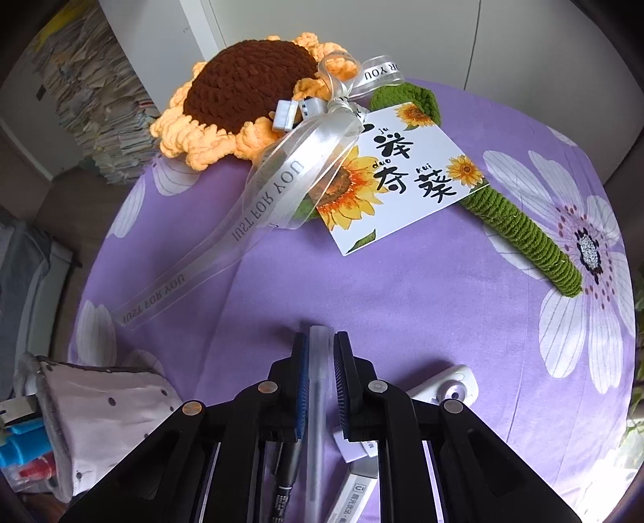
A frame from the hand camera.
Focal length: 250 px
Operator: Give me the depth of the spot at 206,233. Reply in plain English.
Robot: Along the camera's viewing axis, the spot at 206,233 is 6.7 in out.
Operator: Give me the depth of the spot at 224,112. Reply in plain English.
Robot: Along the camera's viewing axis, the spot at 224,112 is 6.1 in out.
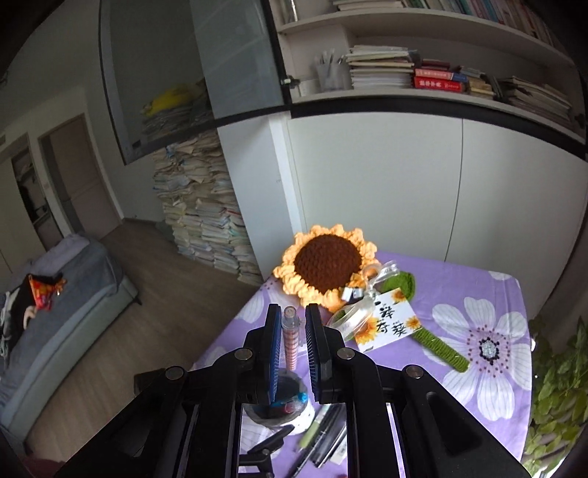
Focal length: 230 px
Operator: Give me the depth of the spot at 228,280. Reply in plain English.
Robot: Along the camera's viewing axis, the spot at 228,280 is 52.8 in out.
Operator: Give me the depth of the spot at 327,393. Reply in plain English.
Robot: Along the camera's viewing axis, the spot at 327,393 is 2.7 in out.
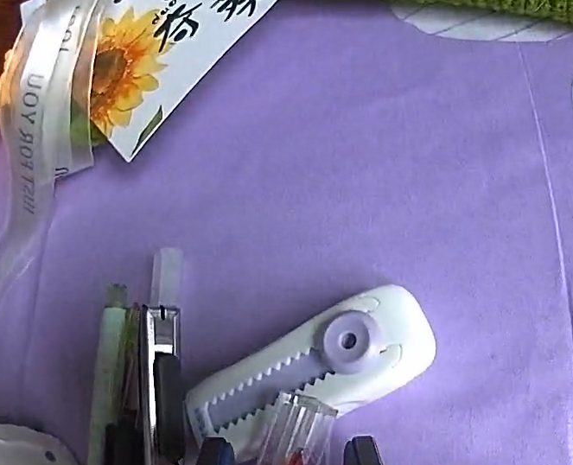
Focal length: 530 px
Operator: Give me the depth of the spot at 249,304. Reply in plain English.
Robot: Along the camera's viewing axis, the spot at 249,304 is 6.2 in out.
Operator: Give me the depth of the spot at 261,160. Reply in plain English.
Robot: Along the camera's viewing axis, the spot at 261,160 is 7.0 in out.
